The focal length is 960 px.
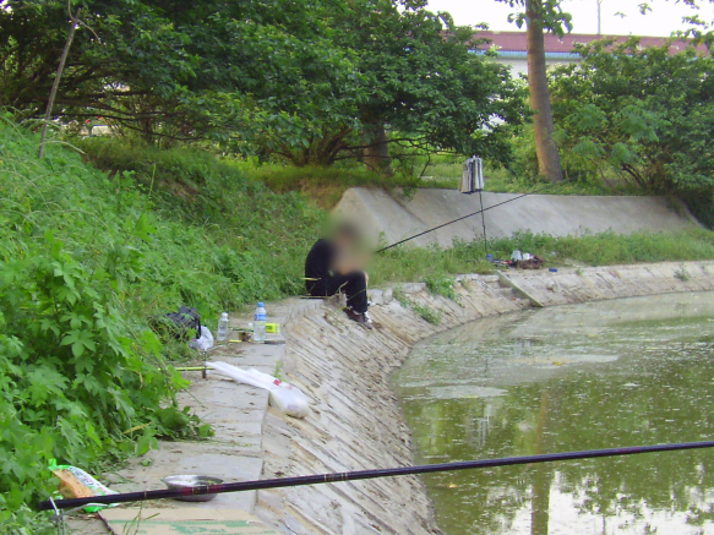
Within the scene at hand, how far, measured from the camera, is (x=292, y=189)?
60.5 feet

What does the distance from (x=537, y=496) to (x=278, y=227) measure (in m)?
9.75

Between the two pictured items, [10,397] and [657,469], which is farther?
[657,469]

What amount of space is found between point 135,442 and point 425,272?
10834mm

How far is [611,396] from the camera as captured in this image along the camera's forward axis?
29.2 feet

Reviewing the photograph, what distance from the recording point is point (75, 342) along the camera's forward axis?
14.3ft

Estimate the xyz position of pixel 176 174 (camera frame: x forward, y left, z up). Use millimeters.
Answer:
(14529, 2764, 1429)

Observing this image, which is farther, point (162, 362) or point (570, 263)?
point (570, 263)

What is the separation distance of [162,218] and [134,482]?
8.25 m

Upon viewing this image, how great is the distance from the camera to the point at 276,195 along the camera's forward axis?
1638 centimetres

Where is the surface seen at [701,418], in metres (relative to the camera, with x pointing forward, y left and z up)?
(7.94, -2.76, -1.22)

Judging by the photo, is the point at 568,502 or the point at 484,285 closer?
the point at 568,502

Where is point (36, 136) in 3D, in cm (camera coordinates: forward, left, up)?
(932, 319, 130)

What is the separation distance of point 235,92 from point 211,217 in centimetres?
262

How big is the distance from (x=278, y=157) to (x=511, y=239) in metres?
4.89

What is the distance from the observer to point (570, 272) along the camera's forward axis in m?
18.1

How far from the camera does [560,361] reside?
10.9 m

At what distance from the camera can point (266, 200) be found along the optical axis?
16.0 m

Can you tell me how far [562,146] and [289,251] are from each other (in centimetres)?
1252

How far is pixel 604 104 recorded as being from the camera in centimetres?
2405

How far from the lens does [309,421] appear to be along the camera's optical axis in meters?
6.25

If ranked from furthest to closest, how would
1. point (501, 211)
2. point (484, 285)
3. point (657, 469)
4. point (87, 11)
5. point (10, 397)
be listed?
point (501, 211) → point (484, 285) → point (87, 11) → point (657, 469) → point (10, 397)

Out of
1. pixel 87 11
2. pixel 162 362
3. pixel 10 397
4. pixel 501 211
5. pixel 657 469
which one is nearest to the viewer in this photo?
pixel 10 397
